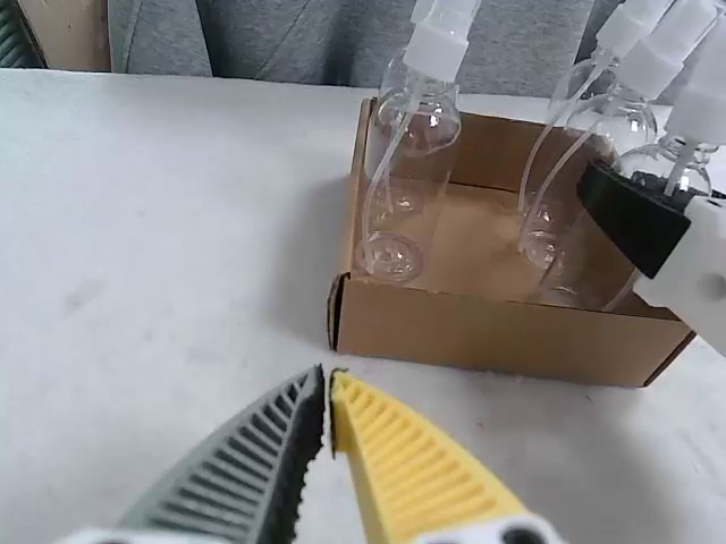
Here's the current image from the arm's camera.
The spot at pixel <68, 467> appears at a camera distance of 8.4 inches.
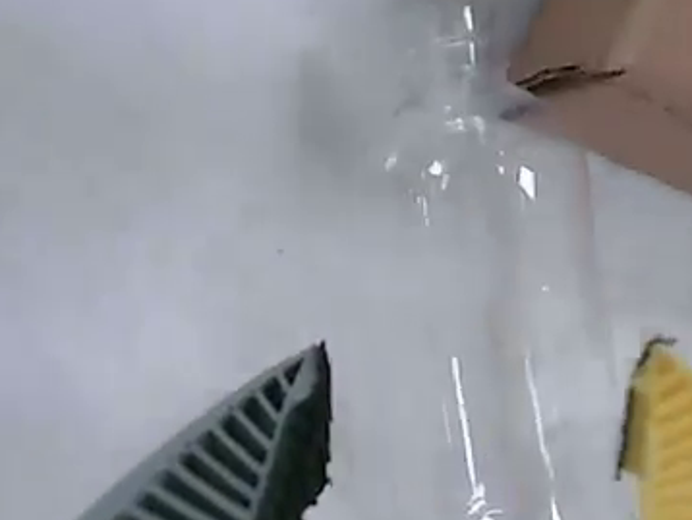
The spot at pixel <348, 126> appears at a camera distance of 7.1 inches.
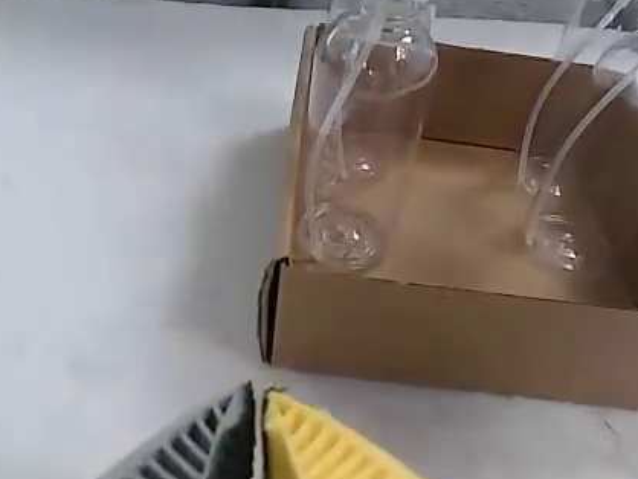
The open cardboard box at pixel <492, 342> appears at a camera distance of 9.9 inches.
